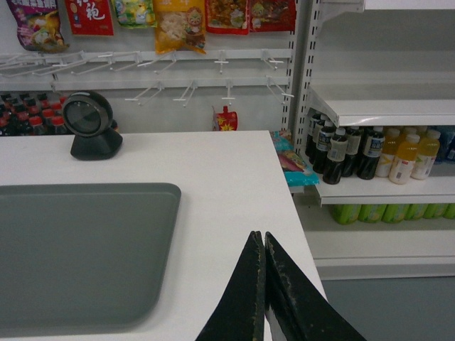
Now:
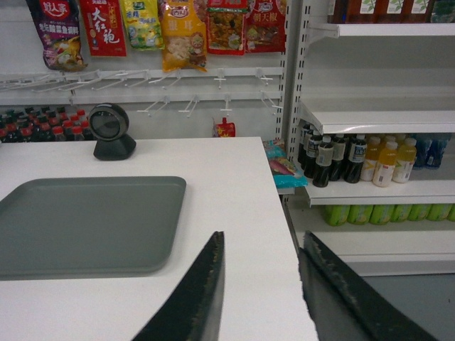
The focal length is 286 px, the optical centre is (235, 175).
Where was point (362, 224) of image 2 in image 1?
[374, 222]
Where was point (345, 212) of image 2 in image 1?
[356, 210]
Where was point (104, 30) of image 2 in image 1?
[87, 3]
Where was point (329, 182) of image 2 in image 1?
[341, 179]
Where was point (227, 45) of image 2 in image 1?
[229, 22]
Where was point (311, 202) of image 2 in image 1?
[322, 202]
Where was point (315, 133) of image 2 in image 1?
[327, 124]
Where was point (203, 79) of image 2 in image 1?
[202, 62]
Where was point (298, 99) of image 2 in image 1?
[308, 86]
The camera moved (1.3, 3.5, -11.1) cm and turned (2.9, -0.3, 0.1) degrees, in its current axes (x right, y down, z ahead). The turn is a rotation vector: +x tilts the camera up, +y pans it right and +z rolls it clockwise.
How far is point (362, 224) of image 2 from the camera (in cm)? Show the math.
In image 1: (374, 222)
Lens distortion: small
Corrected for the turn = (374, 222) rotated by (-2.9, 0.3, -0.1) degrees = (377, 237)
Disparity in x = 377 - 362 = 15 px
Pixels from centre = 377 - 235 = 142 px
Depth = (focal length * move right - pixels from centre * move ahead) / disparity = (286 * 1.3 - 142 * (-11.1)) / 15 = (371.8 - (-1576.2)) / 15 = 1948 / 15 = 129.9 cm
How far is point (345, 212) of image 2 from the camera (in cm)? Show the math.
In image 1: (356, 210)
Lens distortion: small
Corrected for the turn = (356, 210) rotated by (-2.9, 0.3, -0.1) degrees = (359, 225)
Disparity in x = 359 - 345 = 14 px
Pixels from centre = 359 - 235 = 124 px
Depth = (focal length * move right - pixels from centre * move ahead) / disparity = (286 * 1.3 - 124 * (-11.1)) / 14 = (371.8 - (-1376.4)) / 14 = 1748.2 / 14 = 124.9 cm
